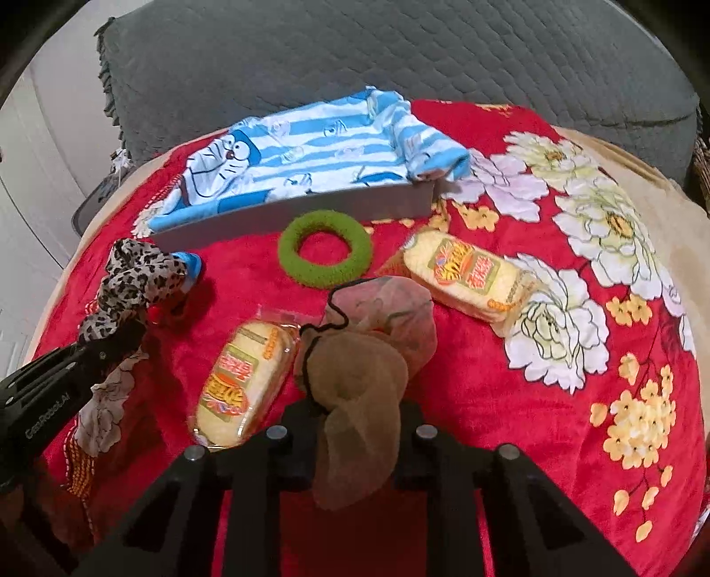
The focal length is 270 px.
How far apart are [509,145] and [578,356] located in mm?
299

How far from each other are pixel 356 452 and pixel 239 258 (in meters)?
0.20

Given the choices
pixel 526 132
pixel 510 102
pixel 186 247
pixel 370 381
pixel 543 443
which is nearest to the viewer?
pixel 370 381

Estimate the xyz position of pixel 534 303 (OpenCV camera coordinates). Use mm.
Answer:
(122, -4, 154)

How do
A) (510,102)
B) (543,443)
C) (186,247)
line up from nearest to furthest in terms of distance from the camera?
(543,443), (186,247), (510,102)

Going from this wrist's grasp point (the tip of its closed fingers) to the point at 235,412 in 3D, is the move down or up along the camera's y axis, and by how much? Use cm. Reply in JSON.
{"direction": "down", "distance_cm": 1.9}

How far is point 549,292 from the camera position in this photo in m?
0.16

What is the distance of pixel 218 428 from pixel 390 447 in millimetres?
103

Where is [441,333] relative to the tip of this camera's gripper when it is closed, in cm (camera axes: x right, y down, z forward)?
(5.2, -2.3, 3.0)

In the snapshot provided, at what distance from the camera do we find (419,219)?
229 millimetres

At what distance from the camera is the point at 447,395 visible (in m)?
0.14

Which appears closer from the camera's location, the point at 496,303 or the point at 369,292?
the point at 369,292

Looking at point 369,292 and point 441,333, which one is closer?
point 369,292

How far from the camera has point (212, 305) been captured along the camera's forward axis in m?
0.20

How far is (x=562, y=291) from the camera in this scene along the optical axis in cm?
16.0

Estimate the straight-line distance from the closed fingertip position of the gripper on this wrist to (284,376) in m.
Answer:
0.05

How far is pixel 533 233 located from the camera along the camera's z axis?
19.0cm

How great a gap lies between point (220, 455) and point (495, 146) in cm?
40.9

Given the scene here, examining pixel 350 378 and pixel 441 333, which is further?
pixel 441 333

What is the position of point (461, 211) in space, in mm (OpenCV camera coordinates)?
(92, -84, 209)

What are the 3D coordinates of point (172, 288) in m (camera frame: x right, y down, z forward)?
(-0.121, -0.015, 0.154)

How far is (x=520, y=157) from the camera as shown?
258 mm

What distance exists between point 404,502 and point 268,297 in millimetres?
163

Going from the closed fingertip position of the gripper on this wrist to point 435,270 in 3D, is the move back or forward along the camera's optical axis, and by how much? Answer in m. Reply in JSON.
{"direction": "forward", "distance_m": 0.028}

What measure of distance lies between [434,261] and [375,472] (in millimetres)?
125

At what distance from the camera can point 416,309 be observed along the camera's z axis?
0.12m

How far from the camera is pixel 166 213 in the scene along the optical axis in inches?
10.12
